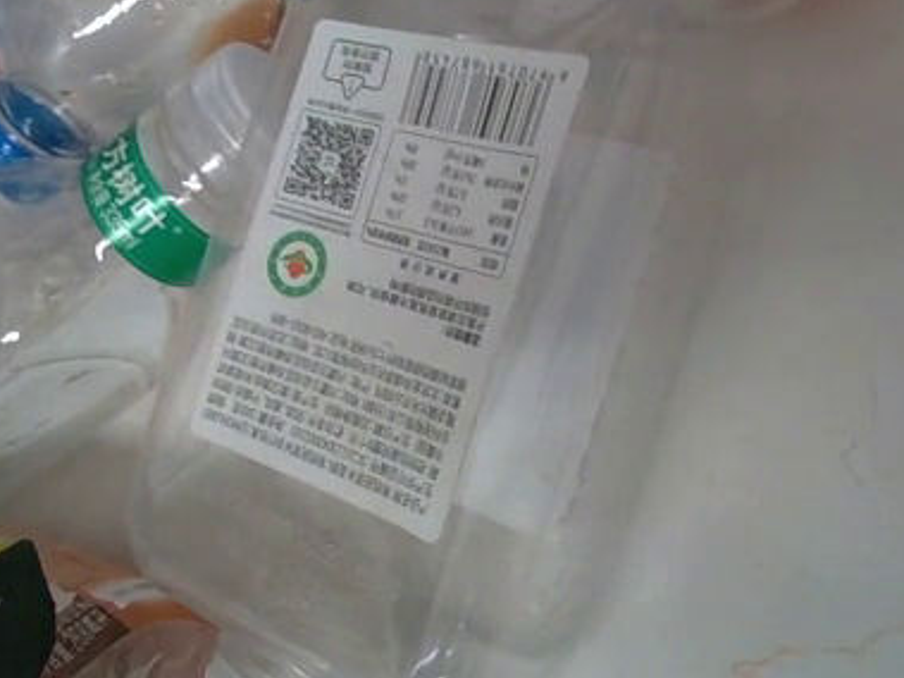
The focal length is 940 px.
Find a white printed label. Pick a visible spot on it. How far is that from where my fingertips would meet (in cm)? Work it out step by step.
Where the fingertips would meet: pixel (505, 593), depth ≈ 9.4 cm
White printed label: pixel (378, 270), depth ≈ 16.8 cm
Ahead = object depth - fingertip depth = 16.8 - 9.4 = 7.4 cm
Right of the fingertips ≈ -2.2 cm
Down from the fingertips ≈ -3.1 cm
Straight-line distance = sqrt(ahead^2 + right^2 + down^2) = sqrt(7.4^2 + (-2.2)^2 + (-3.1)^2) = 8.3 cm
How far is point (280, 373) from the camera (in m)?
0.17
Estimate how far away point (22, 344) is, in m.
0.21
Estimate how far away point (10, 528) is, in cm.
26.2
